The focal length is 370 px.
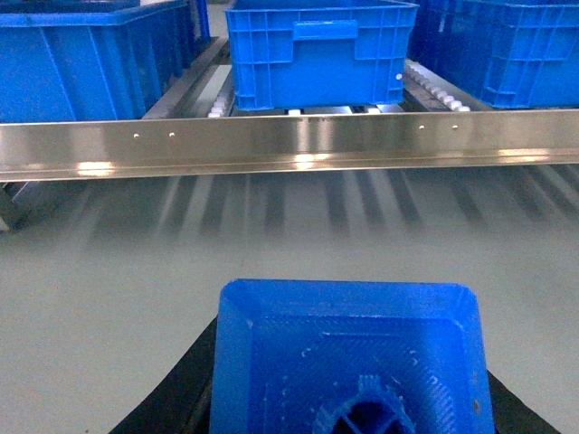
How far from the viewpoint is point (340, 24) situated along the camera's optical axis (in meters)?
0.574

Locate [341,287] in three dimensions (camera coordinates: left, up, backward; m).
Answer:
(-0.008, -0.011, -0.067)

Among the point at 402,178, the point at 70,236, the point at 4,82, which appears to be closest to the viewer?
the point at 4,82

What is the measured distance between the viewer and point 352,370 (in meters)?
0.060

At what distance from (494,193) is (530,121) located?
0.456 meters

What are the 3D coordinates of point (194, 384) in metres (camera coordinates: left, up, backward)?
(0.019, -0.029, -0.066)

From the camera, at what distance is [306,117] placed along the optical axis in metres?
0.574

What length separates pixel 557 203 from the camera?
100.2 centimetres

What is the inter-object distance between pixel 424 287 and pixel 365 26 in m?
0.626

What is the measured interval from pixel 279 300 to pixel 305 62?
62.6 cm

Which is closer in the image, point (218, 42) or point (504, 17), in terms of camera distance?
point (504, 17)

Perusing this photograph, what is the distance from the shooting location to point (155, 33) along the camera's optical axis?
0.671m

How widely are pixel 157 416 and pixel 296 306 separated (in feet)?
0.096

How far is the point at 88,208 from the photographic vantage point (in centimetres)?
100.9

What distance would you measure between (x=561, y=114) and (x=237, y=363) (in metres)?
0.745

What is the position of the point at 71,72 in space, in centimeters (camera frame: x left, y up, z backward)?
(34.1, 23.2, -54.1)

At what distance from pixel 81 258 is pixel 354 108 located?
0.718m

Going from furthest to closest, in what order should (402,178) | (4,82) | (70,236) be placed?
(402,178) → (70,236) → (4,82)

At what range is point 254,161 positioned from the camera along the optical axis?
629 millimetres

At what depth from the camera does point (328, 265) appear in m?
0.857

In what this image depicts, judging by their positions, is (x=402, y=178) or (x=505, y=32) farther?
(x=402, y=178)

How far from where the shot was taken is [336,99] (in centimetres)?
66.6

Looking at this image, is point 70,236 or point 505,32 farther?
point 70,236
